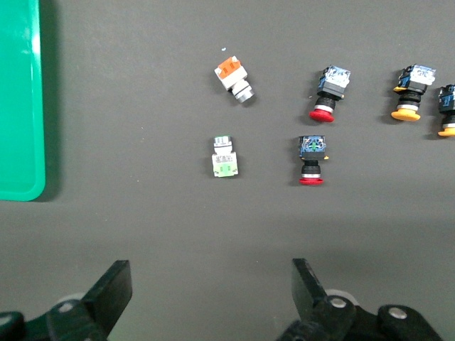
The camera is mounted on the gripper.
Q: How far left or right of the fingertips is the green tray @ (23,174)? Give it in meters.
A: 0.326 metres left
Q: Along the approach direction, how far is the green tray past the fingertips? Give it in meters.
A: 0.284 metres
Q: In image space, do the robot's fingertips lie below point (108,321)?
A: no
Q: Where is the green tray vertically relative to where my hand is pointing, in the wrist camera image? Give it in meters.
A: 0.036 metres up
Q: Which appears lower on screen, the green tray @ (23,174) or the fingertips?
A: the fingertips
